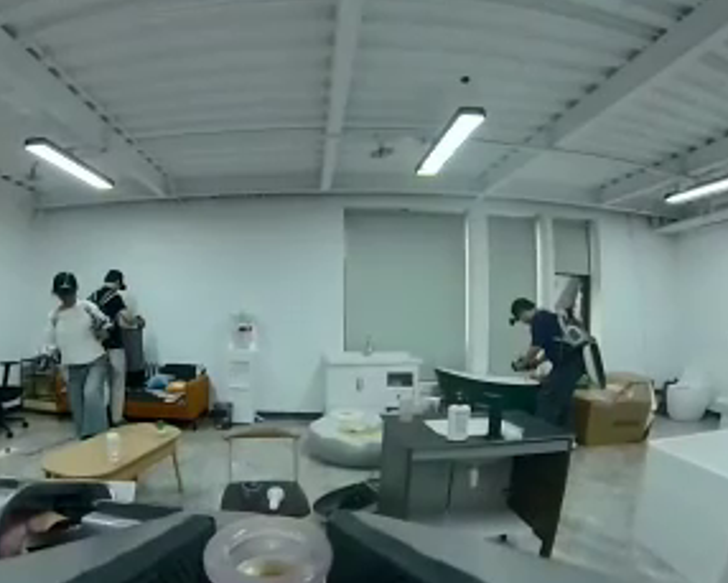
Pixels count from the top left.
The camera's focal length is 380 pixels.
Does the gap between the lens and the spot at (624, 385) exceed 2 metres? yep
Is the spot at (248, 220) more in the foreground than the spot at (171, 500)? nope
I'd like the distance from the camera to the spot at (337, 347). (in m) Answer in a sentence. It's roughly 4.65 metres from the lens.
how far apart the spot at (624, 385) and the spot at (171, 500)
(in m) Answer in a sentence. It comes to 4.60 metres.
